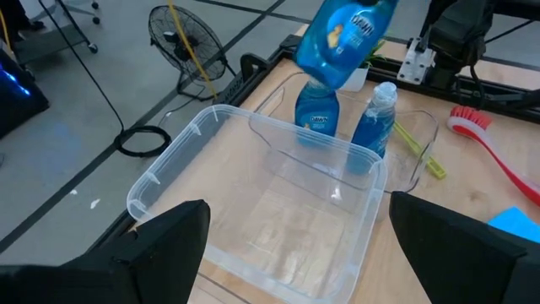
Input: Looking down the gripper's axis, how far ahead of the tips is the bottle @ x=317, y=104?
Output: Something like 34.2 cm.
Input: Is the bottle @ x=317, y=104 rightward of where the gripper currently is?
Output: yes
